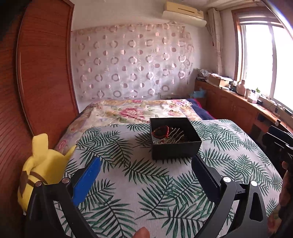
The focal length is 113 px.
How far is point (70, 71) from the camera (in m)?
0.928
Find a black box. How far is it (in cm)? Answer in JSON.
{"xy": [176, 148], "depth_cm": 26.5}
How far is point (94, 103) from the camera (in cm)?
129.5
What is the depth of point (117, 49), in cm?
163.6
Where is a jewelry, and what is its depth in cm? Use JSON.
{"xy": [169, 134], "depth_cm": 32.6}
